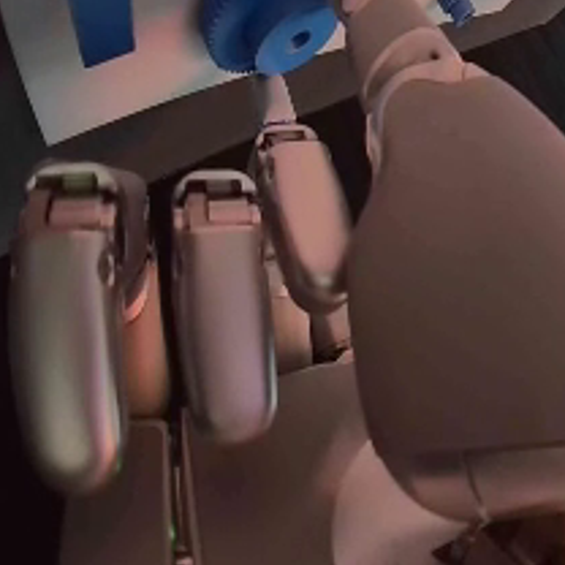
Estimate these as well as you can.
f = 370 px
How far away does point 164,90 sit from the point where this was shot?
14.4 cm
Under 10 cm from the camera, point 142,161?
no
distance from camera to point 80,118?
13.1 cm
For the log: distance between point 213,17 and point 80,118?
6.7 cm
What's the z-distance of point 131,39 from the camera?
7.0 cm
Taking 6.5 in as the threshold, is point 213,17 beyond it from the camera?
no
